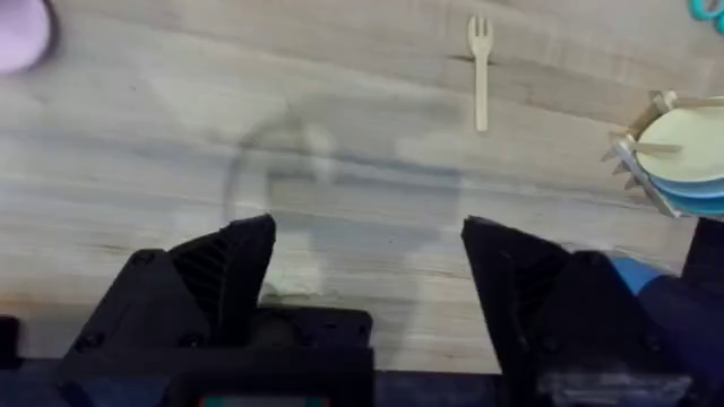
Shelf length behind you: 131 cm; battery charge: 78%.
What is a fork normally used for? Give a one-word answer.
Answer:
Eating
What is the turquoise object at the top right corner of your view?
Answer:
It looks like the handle of a pair of scissors, only partly in view.
Which is nearer to us in this shot, the surface at <62, 144> or the point near <648, 148>?
Answer:
The surface at <62, 144>.
how far is the point near <648, 148> from the surface at <296, 144> in real life
Roughly is fine.
Answer:
38 centimeters.
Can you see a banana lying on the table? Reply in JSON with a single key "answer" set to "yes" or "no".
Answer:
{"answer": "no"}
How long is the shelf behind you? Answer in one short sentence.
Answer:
The shelf behind you is 131 cm long.
